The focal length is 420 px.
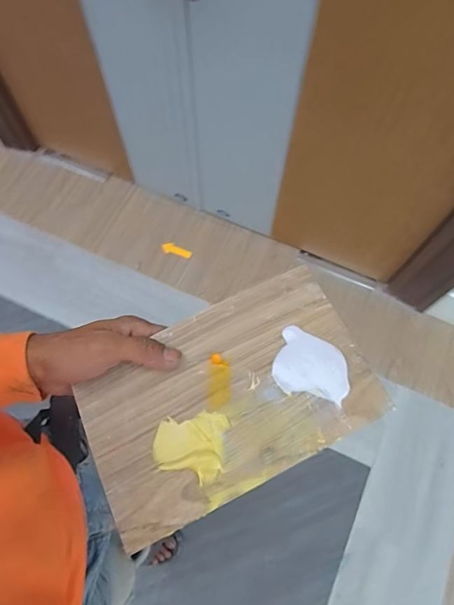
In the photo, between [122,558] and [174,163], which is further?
[174,163]

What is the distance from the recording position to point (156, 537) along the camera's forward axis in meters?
0.323

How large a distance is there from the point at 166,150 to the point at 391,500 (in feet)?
5.207

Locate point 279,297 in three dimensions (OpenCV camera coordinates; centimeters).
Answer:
(4.9, -0.5, 39.6)

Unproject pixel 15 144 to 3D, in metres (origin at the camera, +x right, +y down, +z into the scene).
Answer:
(-1.039, -0.774, 2.061)

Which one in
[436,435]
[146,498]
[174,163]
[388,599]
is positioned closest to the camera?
[146,498]

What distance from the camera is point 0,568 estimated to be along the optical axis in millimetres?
309

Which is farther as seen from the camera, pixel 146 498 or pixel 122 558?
pixel 122 558

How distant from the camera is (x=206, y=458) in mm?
343

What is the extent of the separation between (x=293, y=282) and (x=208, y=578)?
1.319 meters

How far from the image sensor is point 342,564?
1.360 m

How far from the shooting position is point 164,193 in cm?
190.2

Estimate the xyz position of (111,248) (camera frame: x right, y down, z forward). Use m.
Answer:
(-0.520, -0.244, 1.886)

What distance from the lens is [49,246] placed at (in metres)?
1.918

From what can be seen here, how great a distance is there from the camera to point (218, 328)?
388mm

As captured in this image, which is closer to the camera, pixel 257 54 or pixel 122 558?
pixel 122 558

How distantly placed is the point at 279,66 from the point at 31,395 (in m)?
1.316

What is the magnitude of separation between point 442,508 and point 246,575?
0.685 metres

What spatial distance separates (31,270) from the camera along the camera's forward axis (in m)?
1.876

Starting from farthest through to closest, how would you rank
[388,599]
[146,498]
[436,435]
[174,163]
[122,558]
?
1. [174,163]
2. [436,435]
3. [388,599]
4. [122,558]
5. [146,498]

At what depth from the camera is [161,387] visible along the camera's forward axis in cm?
36.7

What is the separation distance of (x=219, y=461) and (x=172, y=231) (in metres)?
1.624

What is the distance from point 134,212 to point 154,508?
1.714 metres
